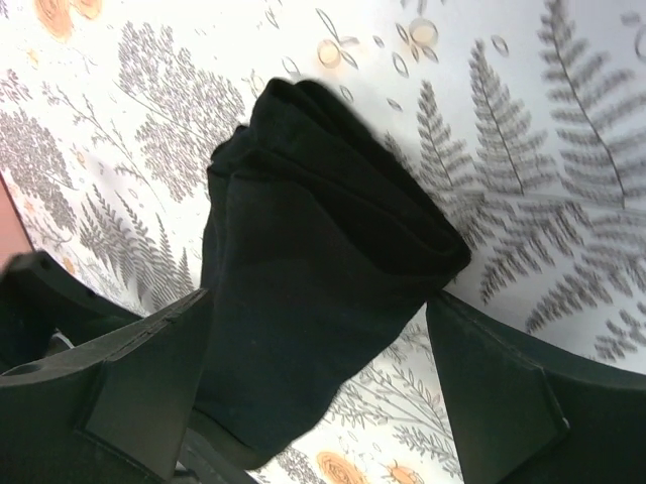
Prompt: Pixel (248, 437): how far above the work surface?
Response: 25 millimetres

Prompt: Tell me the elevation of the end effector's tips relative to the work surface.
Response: 27 millimetres

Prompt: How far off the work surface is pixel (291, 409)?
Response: 16 millimetres

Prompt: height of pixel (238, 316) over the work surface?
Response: 19 millimetres

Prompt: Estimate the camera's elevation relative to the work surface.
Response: 124 millimetres

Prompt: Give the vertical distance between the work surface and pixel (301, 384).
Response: 15 millimetres

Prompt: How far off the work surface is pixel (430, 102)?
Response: 0 millimetres

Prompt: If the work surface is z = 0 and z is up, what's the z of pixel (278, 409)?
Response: 18 millimetres

